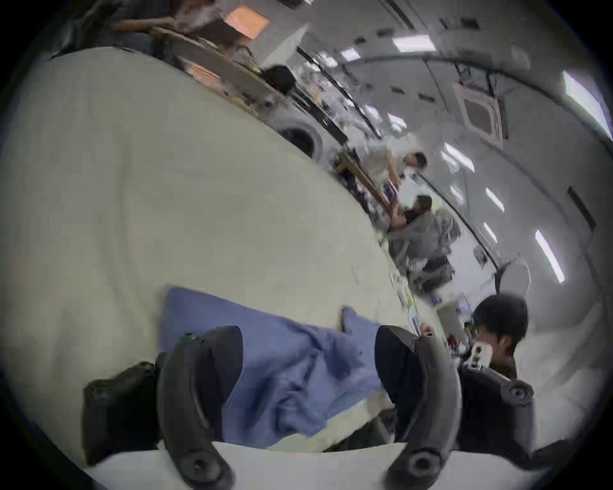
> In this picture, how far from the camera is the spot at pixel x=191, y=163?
9.1 in
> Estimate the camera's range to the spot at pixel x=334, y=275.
14.8 in
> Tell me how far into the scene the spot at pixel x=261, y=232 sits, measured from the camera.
10.8 in
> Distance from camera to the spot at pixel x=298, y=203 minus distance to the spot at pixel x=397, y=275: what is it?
-12.5 in
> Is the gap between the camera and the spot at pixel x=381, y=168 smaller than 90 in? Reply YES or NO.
YES
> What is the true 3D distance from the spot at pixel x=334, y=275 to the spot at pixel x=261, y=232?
7.2 in
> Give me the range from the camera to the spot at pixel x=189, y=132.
10.5 in
